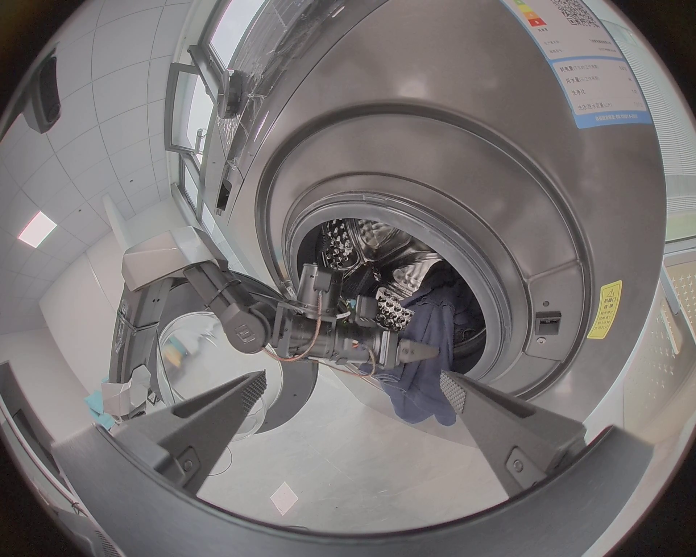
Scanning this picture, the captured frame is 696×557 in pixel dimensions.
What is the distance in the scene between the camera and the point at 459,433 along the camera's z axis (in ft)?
1.035

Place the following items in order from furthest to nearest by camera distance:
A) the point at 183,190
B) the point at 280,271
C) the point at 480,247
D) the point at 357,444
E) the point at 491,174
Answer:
the point at 183,190
the point at 357,444
the point at 280,271
the point at 480,247
the point at 491,174

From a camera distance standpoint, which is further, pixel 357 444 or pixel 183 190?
pixel 183 190

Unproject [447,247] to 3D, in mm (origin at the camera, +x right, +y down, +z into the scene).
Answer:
(72, -22, 128)

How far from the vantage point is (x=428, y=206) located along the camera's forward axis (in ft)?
0.409

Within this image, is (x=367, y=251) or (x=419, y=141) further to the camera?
(x=367, y=251)

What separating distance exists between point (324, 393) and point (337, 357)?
2.172 feet

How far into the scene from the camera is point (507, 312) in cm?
12.5

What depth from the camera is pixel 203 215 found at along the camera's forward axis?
254.4 centimetres

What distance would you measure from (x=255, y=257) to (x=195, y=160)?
9.029 ft

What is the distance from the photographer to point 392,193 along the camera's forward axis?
0.445 ft

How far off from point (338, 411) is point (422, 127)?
2.664ft

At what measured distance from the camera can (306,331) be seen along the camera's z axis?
0.713 feet

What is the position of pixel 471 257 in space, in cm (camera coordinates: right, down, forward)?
(8.9, -1.5, 12.3)

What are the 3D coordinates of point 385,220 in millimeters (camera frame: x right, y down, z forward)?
(29, -46, 146)

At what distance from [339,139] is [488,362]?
0.257 meters

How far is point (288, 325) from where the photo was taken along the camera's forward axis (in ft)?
0.695

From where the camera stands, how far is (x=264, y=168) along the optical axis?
0.618ft

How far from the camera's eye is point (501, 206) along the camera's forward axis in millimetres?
92

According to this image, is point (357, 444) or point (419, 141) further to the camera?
point (357, 444)

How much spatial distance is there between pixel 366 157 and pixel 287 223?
0.152m

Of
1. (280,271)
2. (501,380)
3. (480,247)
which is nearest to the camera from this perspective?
(480,247)

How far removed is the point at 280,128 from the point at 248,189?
12.0cm
